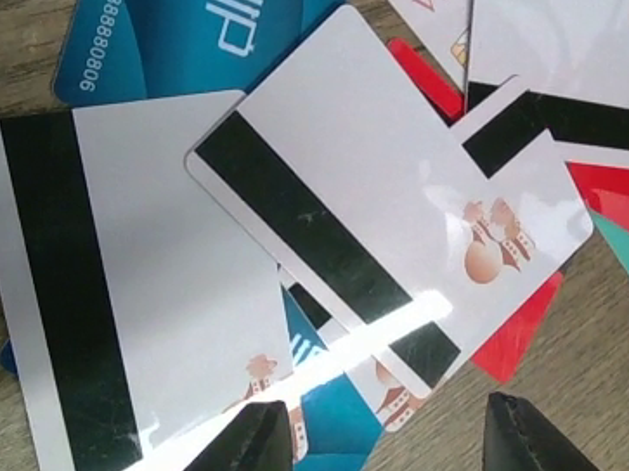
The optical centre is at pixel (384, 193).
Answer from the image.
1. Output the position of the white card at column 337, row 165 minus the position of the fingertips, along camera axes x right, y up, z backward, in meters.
-0.012, 0.041, -0.063
